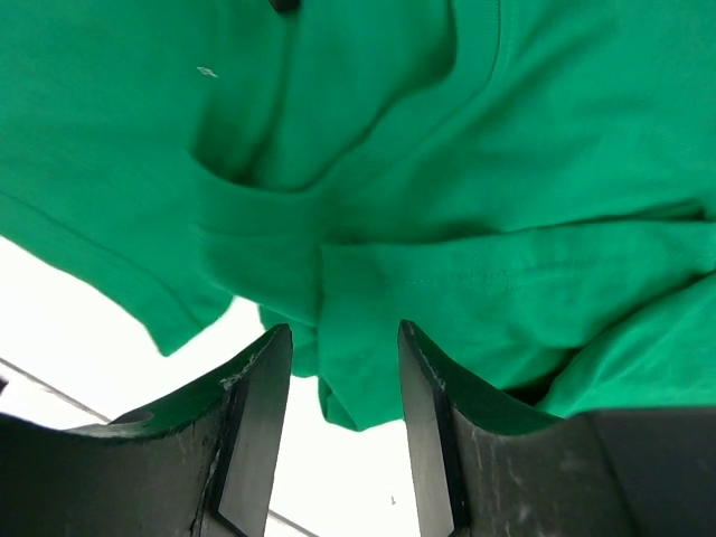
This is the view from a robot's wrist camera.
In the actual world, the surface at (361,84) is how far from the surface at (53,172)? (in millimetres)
130 mm
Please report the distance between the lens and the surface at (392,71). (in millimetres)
143 mm
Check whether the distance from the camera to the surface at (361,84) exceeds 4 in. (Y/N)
Y
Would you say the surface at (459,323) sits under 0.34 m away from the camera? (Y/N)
Y
